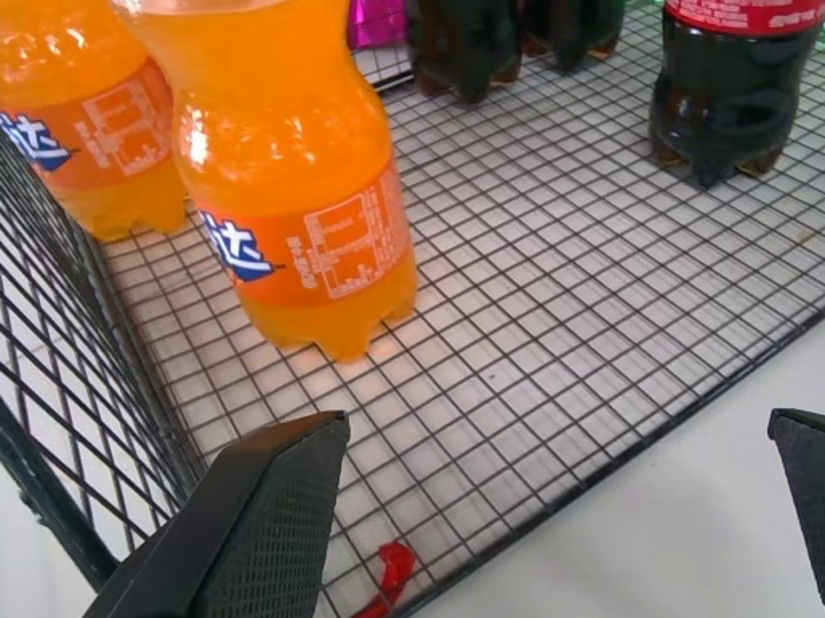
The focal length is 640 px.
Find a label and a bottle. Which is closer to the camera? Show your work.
Label: pixel (92, 141), depth: about 23.8 cm
Bottle: pixel (284, 148), depth: about 16.6 cm
Comparison: 16.6 < 23.8
Answer: bottle
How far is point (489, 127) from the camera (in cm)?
32.2
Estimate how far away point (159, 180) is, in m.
0.263
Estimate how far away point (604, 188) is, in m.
0.286
